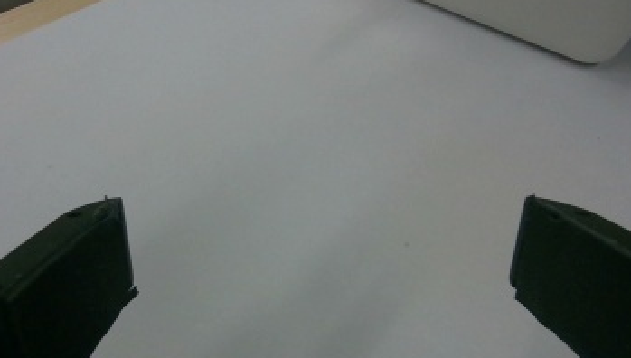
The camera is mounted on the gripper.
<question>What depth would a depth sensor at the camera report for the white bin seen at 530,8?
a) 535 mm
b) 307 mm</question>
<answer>b)</answer>
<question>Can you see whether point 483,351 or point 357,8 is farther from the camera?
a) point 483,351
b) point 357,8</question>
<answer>b)</answer>
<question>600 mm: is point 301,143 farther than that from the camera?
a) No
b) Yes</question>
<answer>a)</answer>
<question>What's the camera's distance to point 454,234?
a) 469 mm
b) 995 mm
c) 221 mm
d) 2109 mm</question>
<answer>c)</answer>
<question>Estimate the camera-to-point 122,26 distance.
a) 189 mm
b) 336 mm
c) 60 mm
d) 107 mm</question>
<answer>b)</answer>
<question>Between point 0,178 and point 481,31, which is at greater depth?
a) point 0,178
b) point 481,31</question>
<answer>b)</answer>
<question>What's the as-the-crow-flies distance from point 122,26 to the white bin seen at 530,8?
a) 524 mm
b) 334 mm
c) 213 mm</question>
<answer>b)</answer>
